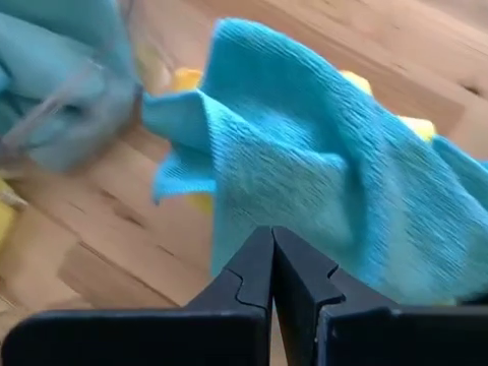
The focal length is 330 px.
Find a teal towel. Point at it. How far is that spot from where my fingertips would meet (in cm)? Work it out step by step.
Where the fingertips would meet: pixel (273, 240), depth ≈ 10.9 cm
Teal towel: pixel (310, 163), depth ≈ 17.2 cm
Ahead = object depth - fingertip depth = 17.2 - 10.9 = 6.3 cm
Right of the fingertips ≈ 2.6 cm
Down from the fingertips ≈ -2.9 cm
Distance = sqrt(ahead^2 + right^2 + down^2) = sqrt(6.3^2 + 2.6^2 + (-2.9)^2) = 7.4 cm
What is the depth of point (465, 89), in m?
0.25
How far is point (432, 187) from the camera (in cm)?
19.4
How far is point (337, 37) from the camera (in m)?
0.27
